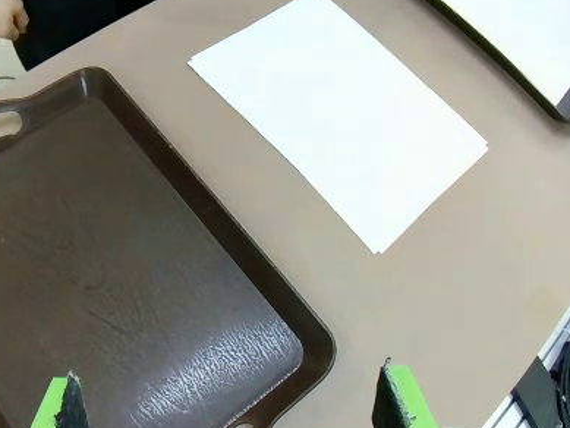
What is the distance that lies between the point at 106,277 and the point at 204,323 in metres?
0.10

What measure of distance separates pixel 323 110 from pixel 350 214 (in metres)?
0.12

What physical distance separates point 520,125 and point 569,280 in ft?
0.67

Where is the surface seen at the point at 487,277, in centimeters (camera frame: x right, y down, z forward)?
(21.6, 6.6, 53.3)

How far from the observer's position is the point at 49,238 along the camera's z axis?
456mm

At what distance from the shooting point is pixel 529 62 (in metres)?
0.68

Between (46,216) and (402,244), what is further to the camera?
(402,244)

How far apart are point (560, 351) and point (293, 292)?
47.0cm

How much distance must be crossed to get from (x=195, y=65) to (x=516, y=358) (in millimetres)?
469

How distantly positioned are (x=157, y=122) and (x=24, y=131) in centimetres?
14.1

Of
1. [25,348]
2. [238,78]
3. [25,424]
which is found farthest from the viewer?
[238,78]

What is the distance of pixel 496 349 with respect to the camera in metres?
0.50

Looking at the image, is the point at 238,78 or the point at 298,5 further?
the point at 298,5

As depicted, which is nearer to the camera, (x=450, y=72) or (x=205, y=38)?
(x=205, y=38)

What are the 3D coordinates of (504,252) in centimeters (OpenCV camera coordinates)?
(24.3, 4.1, 54.9)

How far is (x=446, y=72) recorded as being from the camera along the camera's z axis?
2.099 ft

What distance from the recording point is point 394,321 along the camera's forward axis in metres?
0.49

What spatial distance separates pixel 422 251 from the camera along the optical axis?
531 millimetres

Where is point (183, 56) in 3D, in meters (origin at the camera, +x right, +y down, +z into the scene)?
(-0.112, -0.179, 0.575)

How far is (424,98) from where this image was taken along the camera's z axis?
0.61m

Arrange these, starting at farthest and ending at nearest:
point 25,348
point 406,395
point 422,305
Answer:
point 422,305 > point 25,348 > point 406,395

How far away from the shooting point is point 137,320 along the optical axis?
1.454ft

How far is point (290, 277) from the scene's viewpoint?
49.3 centimetres
